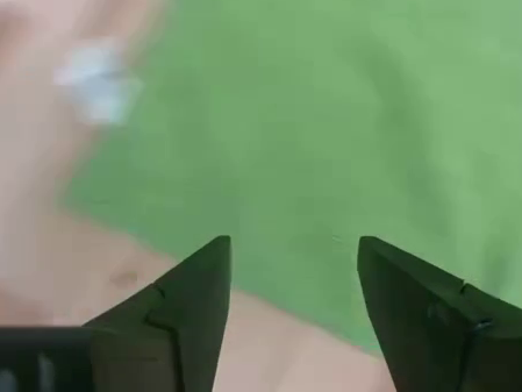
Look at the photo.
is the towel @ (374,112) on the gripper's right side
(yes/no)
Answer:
Yes
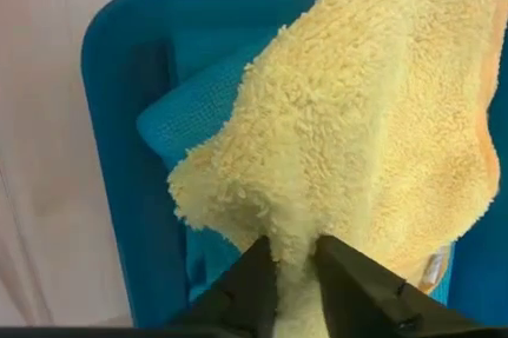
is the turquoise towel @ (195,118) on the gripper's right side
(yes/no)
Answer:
No
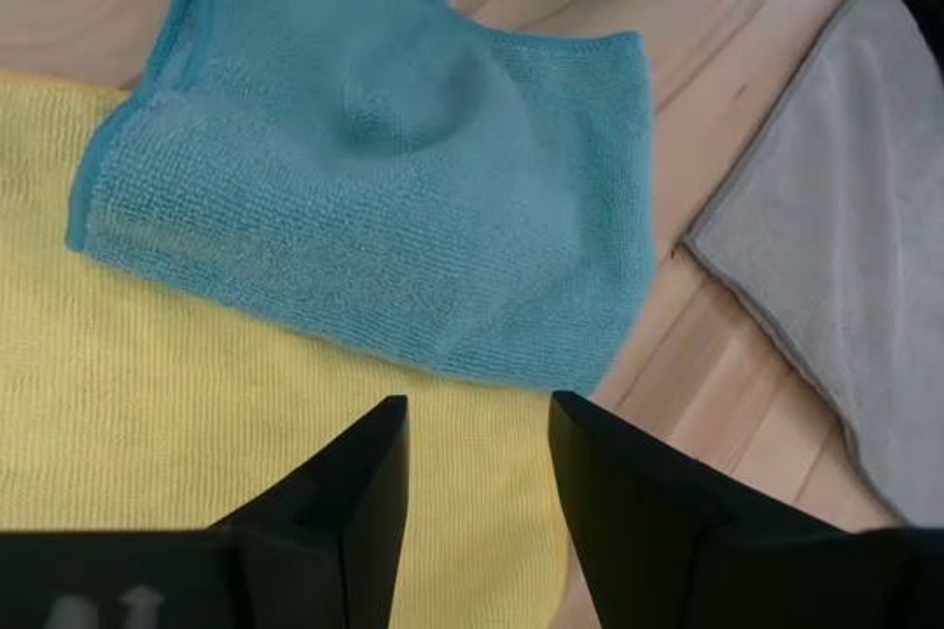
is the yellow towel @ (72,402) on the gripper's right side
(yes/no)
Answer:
No
